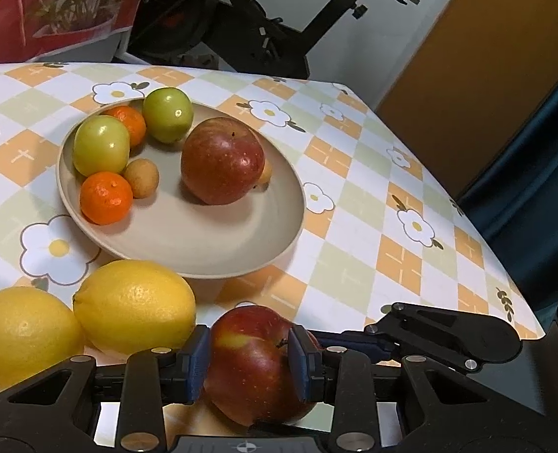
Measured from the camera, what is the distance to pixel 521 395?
5.75 inches

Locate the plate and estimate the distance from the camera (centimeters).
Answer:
(206, 250), 25.7 centimeters

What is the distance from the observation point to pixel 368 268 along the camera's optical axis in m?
0.324

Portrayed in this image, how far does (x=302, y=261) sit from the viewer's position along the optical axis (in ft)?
0.966

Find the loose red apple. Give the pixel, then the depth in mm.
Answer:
[255, 375], 156 mm

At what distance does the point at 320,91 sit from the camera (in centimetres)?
56.0

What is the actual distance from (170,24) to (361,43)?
723mm

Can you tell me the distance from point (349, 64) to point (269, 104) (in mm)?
1064

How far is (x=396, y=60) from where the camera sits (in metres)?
1.282

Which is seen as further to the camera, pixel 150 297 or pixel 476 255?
pixel 476 255

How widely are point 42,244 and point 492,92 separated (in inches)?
35.53

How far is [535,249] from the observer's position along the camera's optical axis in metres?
0.584

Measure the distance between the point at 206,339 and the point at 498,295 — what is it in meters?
0.412

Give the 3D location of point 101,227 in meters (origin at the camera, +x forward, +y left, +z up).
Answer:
(0.227, 0.120, 0.001)

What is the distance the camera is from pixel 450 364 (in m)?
0.174

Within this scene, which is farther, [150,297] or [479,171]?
[479,171]

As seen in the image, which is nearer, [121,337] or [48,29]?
[121,337]

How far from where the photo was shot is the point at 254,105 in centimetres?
43.3

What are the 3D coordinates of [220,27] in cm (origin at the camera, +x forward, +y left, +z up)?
(116.0, 19.5, 71.4)
